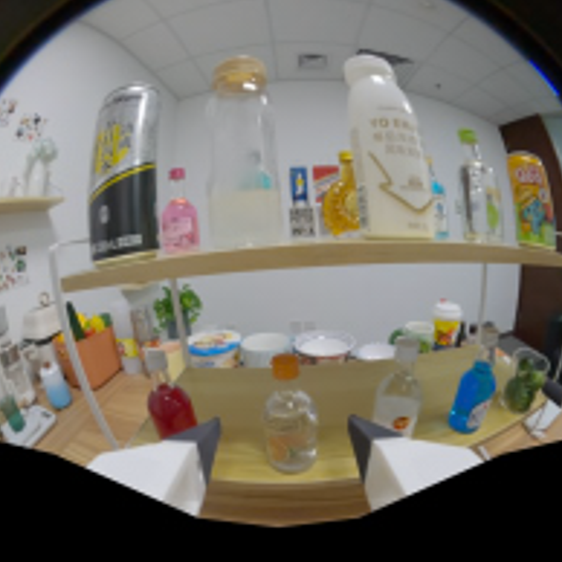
What's the 3D distance the point at 462,328 to the point at 82,412?

103.8 cm

What distance is the point at 462,328 from the camera at?

58.2 cm

The point at 354,412 closer than the point at 415,343?

no

How much farther off is the point at 389,378 than the point at 392,236?

3.2 cm

Can you tell how far the point at 82,412 is from the camera?

40.0 cm

Tell me the distance from the camera to the point at 183,418.

16.7 cm

Measure the straight-line distance from the point at 415,343 to the point at 392,236.

8.0 cm

What's the distance between the point at 354,412 and the point at 183,418?

16.5 cm

